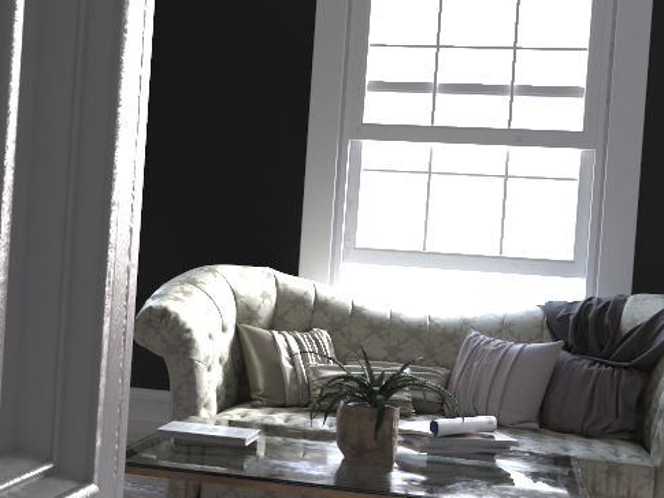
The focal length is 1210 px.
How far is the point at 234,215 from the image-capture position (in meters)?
7.32

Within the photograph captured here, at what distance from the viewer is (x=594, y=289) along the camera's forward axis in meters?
6.93

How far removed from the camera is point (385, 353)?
6.45 meters

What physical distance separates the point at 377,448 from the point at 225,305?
7.99 feet

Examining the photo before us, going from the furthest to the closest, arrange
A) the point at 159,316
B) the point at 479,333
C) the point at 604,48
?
the point at 604,48 → the point at 479,333 → the point at 159,316

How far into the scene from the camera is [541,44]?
6.99 meters

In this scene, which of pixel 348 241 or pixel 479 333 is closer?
pixel 479 333

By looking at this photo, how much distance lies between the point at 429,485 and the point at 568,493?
1.38ft

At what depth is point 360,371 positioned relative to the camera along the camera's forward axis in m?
6.12

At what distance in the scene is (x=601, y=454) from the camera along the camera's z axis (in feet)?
17.8

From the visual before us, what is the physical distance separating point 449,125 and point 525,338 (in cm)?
139

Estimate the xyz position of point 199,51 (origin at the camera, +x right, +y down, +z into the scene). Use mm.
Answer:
(-808, -1204, 7367)

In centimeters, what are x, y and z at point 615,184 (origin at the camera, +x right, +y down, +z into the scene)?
(154, -35, 687)

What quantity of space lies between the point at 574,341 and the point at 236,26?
2.77 m

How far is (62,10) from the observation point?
86 centimetres

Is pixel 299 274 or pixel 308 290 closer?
pixel 308 290

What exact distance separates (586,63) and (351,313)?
1929mm

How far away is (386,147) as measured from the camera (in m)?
7.16

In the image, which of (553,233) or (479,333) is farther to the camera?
(553,233)

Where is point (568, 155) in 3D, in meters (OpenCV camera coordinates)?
(1.32, -0.52, 7.02)

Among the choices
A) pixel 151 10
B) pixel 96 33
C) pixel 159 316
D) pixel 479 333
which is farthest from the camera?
pixel 479 333

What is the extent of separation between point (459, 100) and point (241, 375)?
2.06 metres

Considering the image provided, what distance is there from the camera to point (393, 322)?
6.53 metres
